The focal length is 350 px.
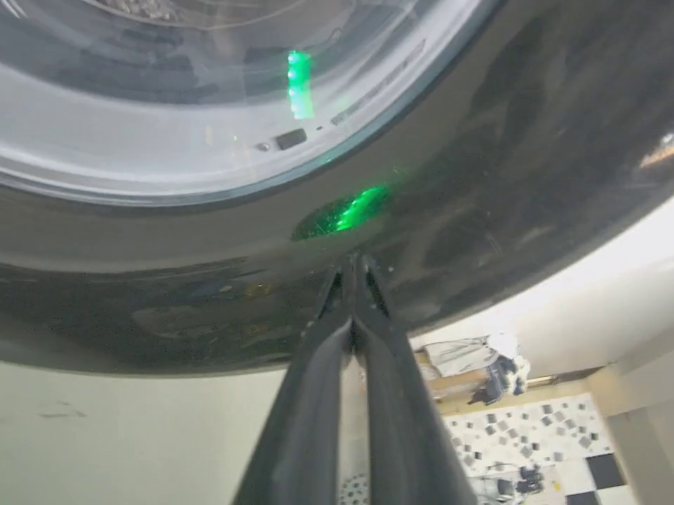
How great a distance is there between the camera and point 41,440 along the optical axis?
1.627ft

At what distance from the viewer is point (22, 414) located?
479 mm

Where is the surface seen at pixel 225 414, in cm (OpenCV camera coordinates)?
(-29.4, 43.1, 93.1)

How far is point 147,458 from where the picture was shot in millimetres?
674

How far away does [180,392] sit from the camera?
31.47 inches

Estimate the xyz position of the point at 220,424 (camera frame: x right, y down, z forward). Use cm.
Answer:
(-30.3, 45.0, 91.1)

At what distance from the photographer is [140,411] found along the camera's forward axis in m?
0.68

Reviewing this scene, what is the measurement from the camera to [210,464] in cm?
84.5

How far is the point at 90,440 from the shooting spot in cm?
56.9

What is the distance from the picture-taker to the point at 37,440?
0.49 m

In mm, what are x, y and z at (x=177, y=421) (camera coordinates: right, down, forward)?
(-349, 371, 769)

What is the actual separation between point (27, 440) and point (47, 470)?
0.06 meters

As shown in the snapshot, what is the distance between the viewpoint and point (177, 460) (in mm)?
748
